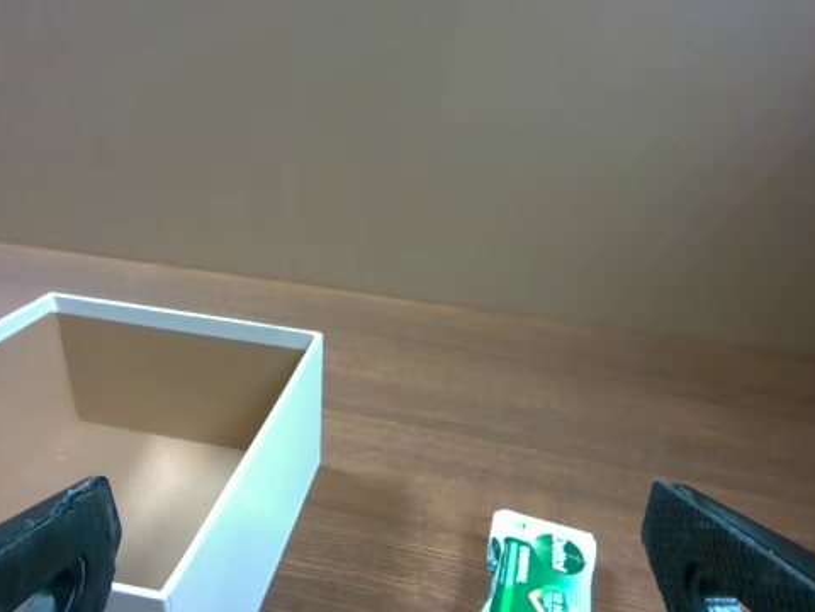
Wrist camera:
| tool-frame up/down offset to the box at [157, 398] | down: 14.5cm |
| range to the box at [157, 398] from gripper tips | 32.9cm |
